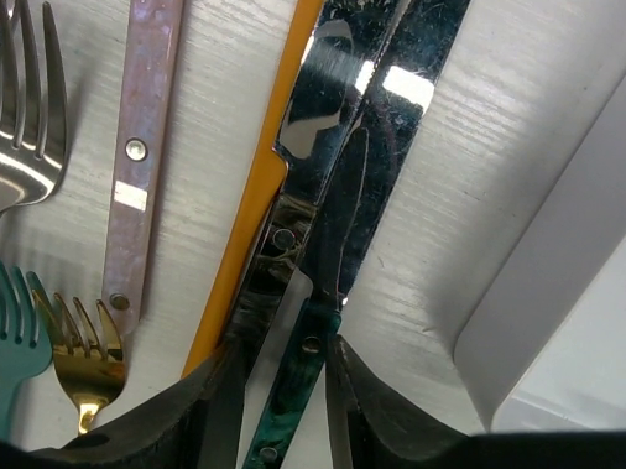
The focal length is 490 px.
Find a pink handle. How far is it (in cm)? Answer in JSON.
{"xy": [157, 1], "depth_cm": 11.6}
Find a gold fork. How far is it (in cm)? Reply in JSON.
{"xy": [89, 366], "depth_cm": 15.8}
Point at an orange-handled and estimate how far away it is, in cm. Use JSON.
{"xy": [267, 171], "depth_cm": 13.4}
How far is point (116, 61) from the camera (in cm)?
12.4
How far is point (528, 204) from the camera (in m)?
0.14
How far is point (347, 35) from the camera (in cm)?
12.1
